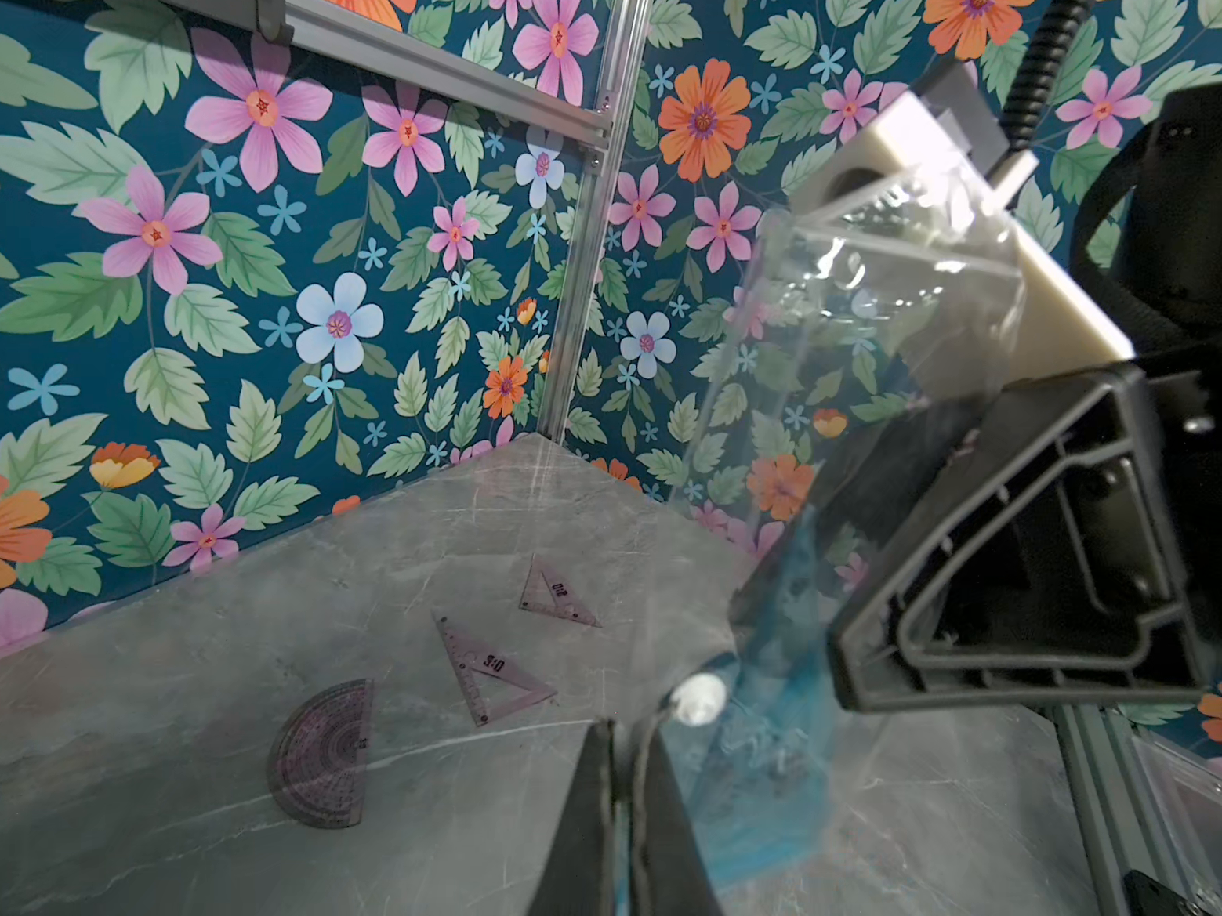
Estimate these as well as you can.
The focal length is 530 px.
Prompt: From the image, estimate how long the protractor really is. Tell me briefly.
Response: It comes to about 86 millimetres.

